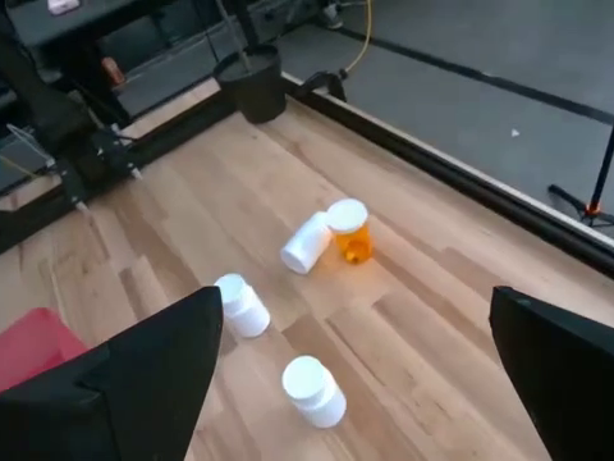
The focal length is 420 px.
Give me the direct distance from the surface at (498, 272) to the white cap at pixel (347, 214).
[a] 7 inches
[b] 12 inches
a
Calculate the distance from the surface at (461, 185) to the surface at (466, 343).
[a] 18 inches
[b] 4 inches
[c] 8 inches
c
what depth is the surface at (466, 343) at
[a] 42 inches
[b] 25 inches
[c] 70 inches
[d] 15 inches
d
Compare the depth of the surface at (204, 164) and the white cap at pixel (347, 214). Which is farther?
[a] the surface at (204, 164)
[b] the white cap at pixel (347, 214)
a
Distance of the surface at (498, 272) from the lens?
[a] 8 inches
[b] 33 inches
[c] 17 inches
c
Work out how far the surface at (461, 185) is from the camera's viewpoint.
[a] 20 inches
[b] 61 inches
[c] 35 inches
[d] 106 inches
a
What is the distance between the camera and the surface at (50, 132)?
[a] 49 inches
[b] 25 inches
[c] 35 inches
b
